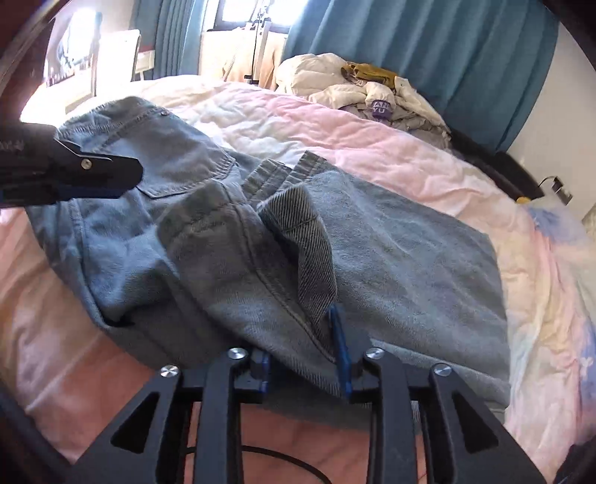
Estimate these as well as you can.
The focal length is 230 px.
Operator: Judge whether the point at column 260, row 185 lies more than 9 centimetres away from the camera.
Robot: Yes
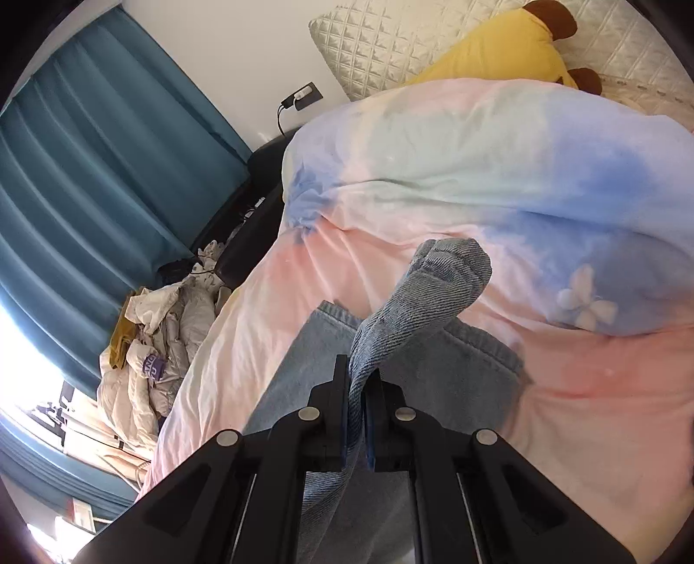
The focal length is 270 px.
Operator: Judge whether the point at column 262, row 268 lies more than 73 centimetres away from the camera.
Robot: No
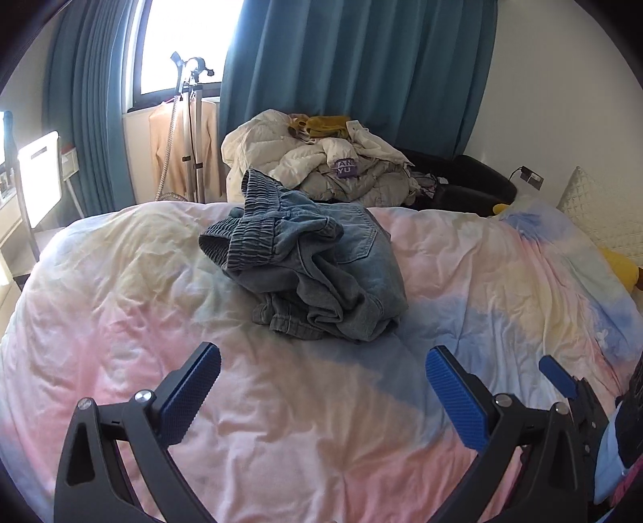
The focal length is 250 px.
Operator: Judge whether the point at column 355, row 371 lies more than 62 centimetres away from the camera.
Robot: No
